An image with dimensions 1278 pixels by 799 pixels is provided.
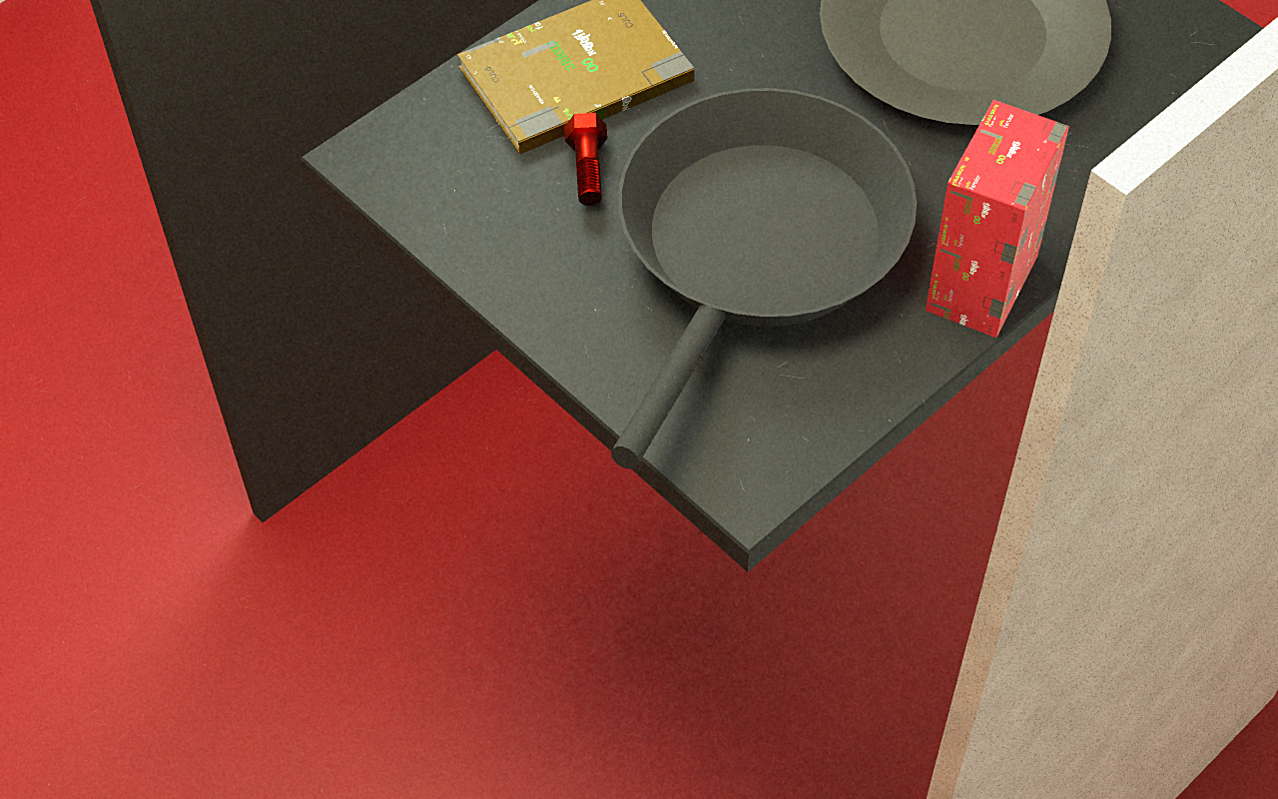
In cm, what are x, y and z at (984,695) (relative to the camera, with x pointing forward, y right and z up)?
(132.2, 22.6, -19.3)

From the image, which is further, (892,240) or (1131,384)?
(892,240)

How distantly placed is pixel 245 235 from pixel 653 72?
64.3cm

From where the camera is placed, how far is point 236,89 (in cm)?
204.8

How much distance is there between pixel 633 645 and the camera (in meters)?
2.488

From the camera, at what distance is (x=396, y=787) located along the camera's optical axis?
2.385m

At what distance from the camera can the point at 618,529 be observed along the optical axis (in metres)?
2.583

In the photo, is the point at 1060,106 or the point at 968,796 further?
the point at 1060,106

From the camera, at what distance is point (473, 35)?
227.6 cm

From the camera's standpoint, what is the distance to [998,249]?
1518 mm

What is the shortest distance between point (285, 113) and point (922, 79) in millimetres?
720

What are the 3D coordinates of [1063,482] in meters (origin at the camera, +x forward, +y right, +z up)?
(1.134, 0.238, -0.047)

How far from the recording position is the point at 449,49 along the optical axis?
2.260 metres

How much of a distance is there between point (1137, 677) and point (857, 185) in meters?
0.472

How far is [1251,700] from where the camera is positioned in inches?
90.99

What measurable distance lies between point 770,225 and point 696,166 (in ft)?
0.288

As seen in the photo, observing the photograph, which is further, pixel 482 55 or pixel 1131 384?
pixel 482 55

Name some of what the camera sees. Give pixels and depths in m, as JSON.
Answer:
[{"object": "box", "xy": [994, 217], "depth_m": 1.493}, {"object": "pan", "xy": [758, 221], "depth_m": 1.667}]
